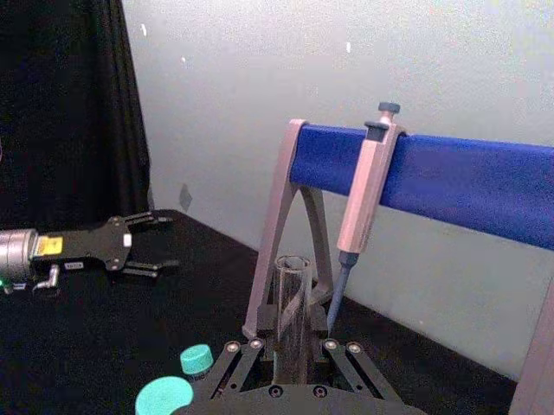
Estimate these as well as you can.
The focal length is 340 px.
More than 60 cm between the camera and pixel (387, 332)?
Answer: No.
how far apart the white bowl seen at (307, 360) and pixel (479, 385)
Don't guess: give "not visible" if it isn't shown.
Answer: not visible
Give a pixel on a tube, and its distance along the optical axis in centimeters. Don't guess: give "not visible" if it isn't shown.
Answer: (293, 311), 14.0 cm
